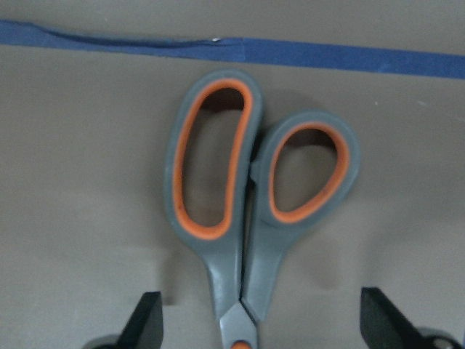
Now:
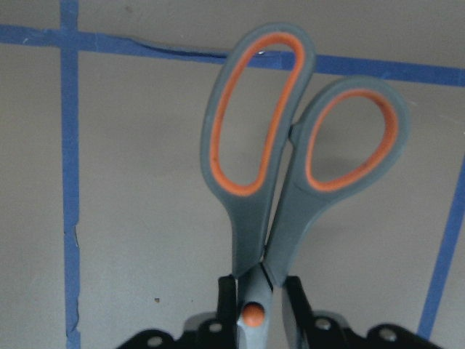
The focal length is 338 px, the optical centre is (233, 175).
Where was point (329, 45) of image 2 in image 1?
[307, 29]
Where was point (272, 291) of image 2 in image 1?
moved
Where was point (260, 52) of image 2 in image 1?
[215, 40]
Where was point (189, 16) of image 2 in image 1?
out of view
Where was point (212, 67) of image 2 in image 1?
[150, 62]
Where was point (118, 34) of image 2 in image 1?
[15, 18]
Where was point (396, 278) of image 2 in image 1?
hidden
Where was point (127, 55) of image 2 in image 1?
[29, 47]
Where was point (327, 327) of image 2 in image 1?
on the gripper
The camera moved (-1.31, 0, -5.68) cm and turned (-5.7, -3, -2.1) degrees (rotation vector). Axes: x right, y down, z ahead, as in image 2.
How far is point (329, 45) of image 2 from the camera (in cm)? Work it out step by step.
Match in image 1: (307, 29)
Lens distortion: small
With the camera's turn undone = (307, 29) rotated by (5.7, 3, 2.1) degrees = (336, -12)
Shift in y = -12 - 45 = -57 px
Pixels from centre = -12 - 175 = -187 px
Depth = (focal length * move down - pixels from centre * move ahead) / shift = (338 * 0 - (-187) * (-5.68)) / (-57) = (0 - 1062.16) / (-57) = -1062.16 / (-57) = 18.6 cm
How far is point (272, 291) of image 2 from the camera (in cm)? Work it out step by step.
Match in image 1: it moved, so can't triangulate
Depth by eye: about 14.7 cm
